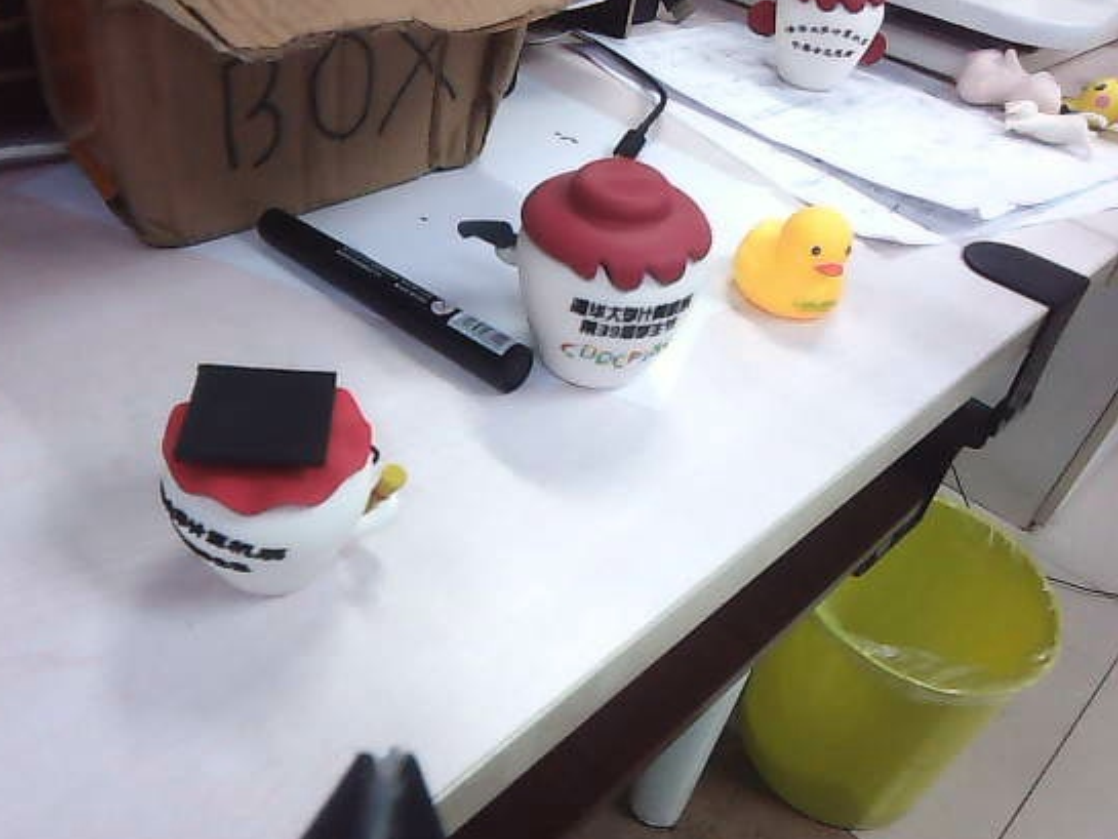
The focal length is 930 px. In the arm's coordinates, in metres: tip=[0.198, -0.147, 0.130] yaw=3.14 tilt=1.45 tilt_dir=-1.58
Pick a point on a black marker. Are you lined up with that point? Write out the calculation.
Black marker: pixel (392, 296)
Where the gripper would land if lowered vertically: below the image
Gap right in the image ~ -0.020 m
Gap up in the image ~ 0.253 m
Image right, in the arm's axes = (cos(yaw), sin(yaw)) = (cos(3.14), sin(3.14)) = (-1.000, 0.002)
Image up, in the arm's axes = (-sin(yaw), cos(yaw)) = (-0.002, -1.000)
Move = gap right * image right + gap up * image up = -0.020 * (-1.000, 0.002) + 0.253 * (-0.002, -1.000) = (0.019, -0.253) m
New position = tip + move = (0.198, -0.147) + (0.019, -0.253) = (0.217, -0.400) m
Distance to move = sqrt(0.019**2 + (-0.253)**2) = 0.254 m
Lined up (within 0.02 m)? 0.254 >= 0.02, so no
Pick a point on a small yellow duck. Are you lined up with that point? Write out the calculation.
Small yellow duck: pixel (792, 263)
Where the gripper would land if lowered vertically: below the image
Gap right in the image ~ 0.137 m
Gap up in the image ~ 0.282 m
Image right, in the arm's axes = (cos(yaw), sin(yaw)) = (cos(3.14), sin(3.14)) = (-1.000, 0.002)
Image up, in the arm's axes = (-sin(yaw), cos(yaw)) = (-0.002, -1.000)
Move = gap right * image right + gap up * image up = 0.137 * (-1.000, 0.002) + 0.282 * (-0.002, -1.000) = (-0.138, -0.282) m
New position = tip + move = (0.198, -0.147) + (-0.138, -0.282) = (0.060, -0.429) m
Distance to move = sqrt((-0.138)**2 + (-0.282)**2) = 0.314 m
Lined up (within 0.02 m)? 0.314 >= 0.02, so no
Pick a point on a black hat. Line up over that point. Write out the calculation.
Black hat: pixel (259, 417)
Where the gripper would land if lowered vertically: below the image
Gap right in the image ~ -0.042 m
Gap up in the image ~ 0.127 m
Image right, in the arm's axes = (cos(yaw), sin(yaw)) = (cos(3.14), sin(3.14)) = (-1.000, 0.002)
Image up, in the arm's axes = (-sin(yaw), cos(yaw)) = (-0.002, -1.000)
Move = gap right * image right + gap up * image up = -0.042 * (-1.000, 0.002) + 0.127 * (-0.002, -1.000) = (0.042, -0.127) m
New position = tip + move = (0.198, -0.147) + (0.042, -0.127) = (0.240, -0.274) m
Distance to move = sqrt(0.042**2 + (-0.127)**2) = 0.134 m
Already lined up (within 0.02 m)? 0.134 >= 0.02, so no
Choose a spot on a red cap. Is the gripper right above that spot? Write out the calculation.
Red cap: pixel (612, 273)
Where the gripper would land if lowered vertically: below the image
Gap right in the image ~ 0.051 m
Gap up in the image ~ 0.205 m
Image right, in the arm's axes = (cos(yaw), sin(yaw)) = (cos(3.14), sin(3.14)) = (-1.000, 0.002)
Image up, in the arm's axes = (-sin(yaw), cos(yaw)) = (-0.002, -1.000)
Move = gap right * image right + gap up * image up = 0.051 * (-1.000, 0.002) + 0.205 * (-0.002, -1.000) = (-0.051, -0.205) m
New position = tip + move = (0.198, -0.147) + (-0.051, -0.205) = (0.147, -0.352) m
Distance to move = sqrt((-0.051)**2 + (-0.205)**2) = 0.211 m
Lined up (within 0.02 m)? 0.211 >= 0.02, so no
